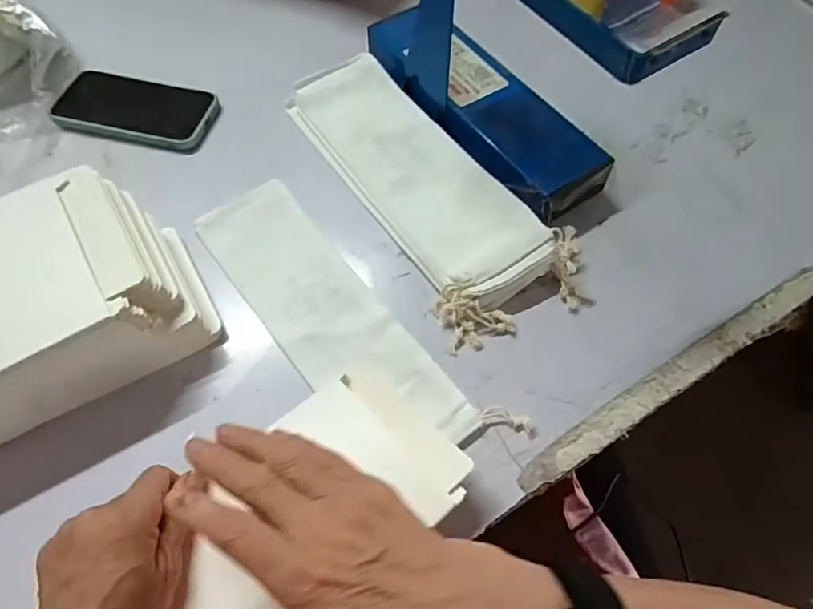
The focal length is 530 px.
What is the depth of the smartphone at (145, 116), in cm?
54.4
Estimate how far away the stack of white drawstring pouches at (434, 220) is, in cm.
49.0
